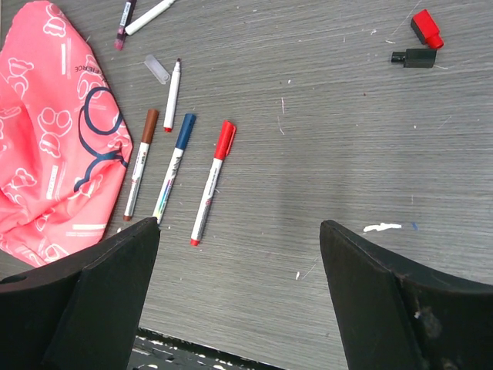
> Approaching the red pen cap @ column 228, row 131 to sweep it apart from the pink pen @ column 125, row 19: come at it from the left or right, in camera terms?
left
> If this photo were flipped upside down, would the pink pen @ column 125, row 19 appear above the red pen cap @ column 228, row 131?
no
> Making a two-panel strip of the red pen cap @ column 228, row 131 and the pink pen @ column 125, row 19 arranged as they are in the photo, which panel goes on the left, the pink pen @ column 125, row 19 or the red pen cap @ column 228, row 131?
the pink pen
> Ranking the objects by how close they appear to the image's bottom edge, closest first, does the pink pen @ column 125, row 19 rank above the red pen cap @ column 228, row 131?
no
